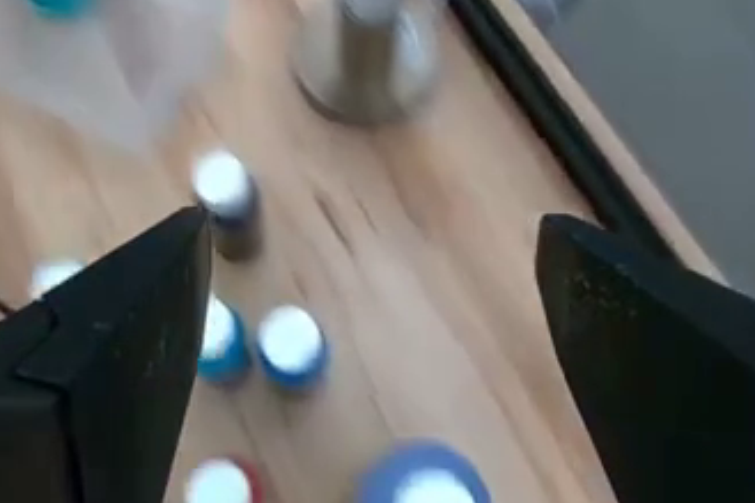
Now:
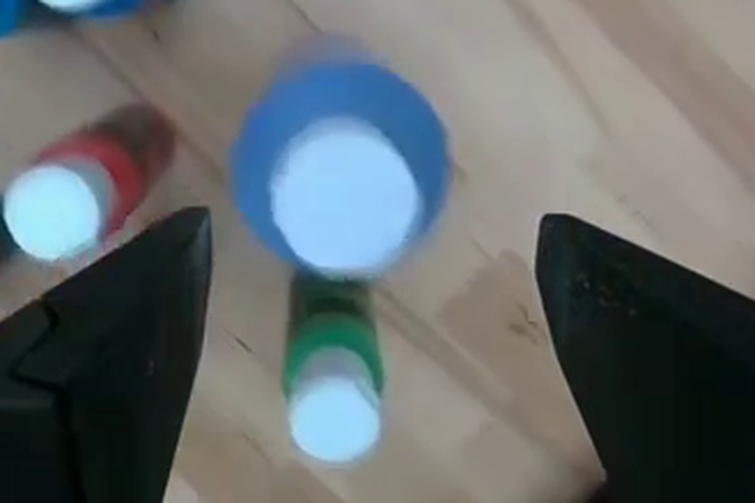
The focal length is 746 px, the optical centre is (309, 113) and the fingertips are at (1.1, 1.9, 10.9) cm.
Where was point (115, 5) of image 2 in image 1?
[304, 377]
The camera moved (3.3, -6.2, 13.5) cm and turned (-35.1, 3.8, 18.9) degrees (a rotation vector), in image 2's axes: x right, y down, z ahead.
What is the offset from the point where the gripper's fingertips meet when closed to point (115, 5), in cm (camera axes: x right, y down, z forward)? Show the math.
In image 1: (304, 377)
Lens distortion: small
Corrected for the turn = (304, 377) rotated by (35.1, -3.8, -18.9) degrees = (262, -91)
Disparity in x = 262 − 115 = 147 px
Pixels from centre = 262 − 309 = -47 px
Depth = (focal length × move right − pixels from centre × move ahead) ÷ disparity = (746 × 3.3 − (-47) × 13.5) ÷ 147 = (2461.8 − (-634.5)) ÷ 147 = 3096.3 ÷ 147 = 21.1 cm
Right of the camera = (x − centre x) × depth ÷ focal length = (115 − 309) × 21.1 ÷ 746 = -5.5 cm
Down from the camera = (y − centre y) × depth ÷ focal length = (5 − 113) × 21.1 ÷ 746 = -3.1 cm
Offset = (right, down, depth) − fingertips = (-5.5, -3.1, 21.1) − (1.1, 1.9, 10.9) = (-6.6, -5.0, 10.2) cm
Between the fingers? no
